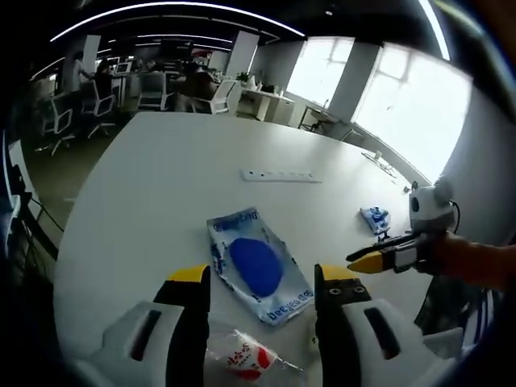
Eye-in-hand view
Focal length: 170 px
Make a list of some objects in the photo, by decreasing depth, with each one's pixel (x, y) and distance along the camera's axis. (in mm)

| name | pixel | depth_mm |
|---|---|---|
| white desk | [269, 107] | 3372 |
| green potted plant | [243, 76] | 2885 |
| office chair | [218, 103] | 2136 |
| office chair | [154, 93] | 1694 |
| white power strip | [248, 175] | 478 |
| crumpled blue white wrapper | [378, 218] | 467 |
| crumpled blue white wrapper | [254, 263] | 261 |
| white desk | [139, 217] | 259 |

